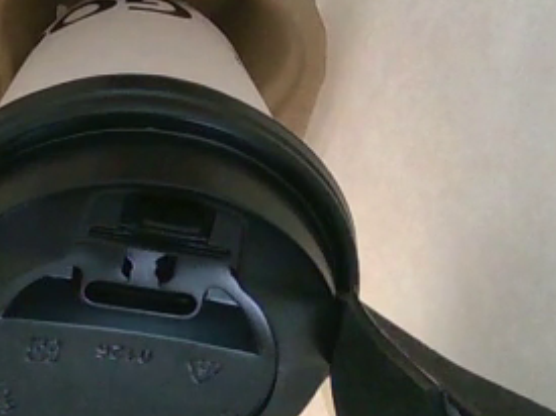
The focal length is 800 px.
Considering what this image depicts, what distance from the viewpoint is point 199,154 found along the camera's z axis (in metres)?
0.130

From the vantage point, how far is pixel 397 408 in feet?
0.366

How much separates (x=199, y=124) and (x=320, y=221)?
2.8cm

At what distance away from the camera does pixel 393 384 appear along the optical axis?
0.372 feet

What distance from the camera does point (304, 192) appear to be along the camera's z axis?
0.465ft

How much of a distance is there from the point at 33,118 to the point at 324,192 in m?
0.052

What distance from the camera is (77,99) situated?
0.423 ft

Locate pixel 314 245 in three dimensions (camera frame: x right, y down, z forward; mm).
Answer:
(6, 6, 137)

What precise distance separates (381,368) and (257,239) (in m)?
0.028

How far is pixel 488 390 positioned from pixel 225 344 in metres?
0.047

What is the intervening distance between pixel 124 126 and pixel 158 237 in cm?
2.0

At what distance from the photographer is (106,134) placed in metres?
0.130

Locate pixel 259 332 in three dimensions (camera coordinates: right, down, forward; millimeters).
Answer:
(-3, 21, 136)

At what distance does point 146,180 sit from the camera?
123 millimetres

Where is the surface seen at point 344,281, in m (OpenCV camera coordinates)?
(0.012, 0.013, 0.148)

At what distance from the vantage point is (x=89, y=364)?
0.134m

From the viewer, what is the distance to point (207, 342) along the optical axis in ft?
0.443
